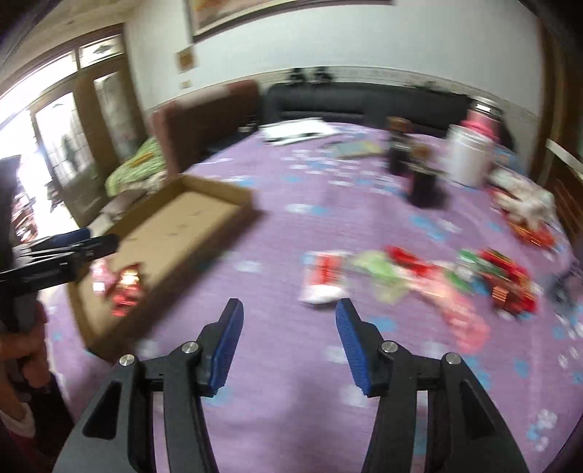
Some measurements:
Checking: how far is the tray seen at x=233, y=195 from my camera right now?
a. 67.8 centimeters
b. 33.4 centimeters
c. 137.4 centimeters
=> b. 33.4 centimeters
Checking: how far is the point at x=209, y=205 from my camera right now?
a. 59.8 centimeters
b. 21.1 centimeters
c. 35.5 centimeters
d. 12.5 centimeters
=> c. 35.5 centimeters
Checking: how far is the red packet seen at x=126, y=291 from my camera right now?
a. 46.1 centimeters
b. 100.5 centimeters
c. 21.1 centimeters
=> c. 21.1 centimeters
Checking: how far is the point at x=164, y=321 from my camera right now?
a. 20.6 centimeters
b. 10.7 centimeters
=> a. 20.6 centimeters
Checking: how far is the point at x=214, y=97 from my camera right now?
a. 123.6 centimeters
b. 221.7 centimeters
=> a. 123.6 centimeters
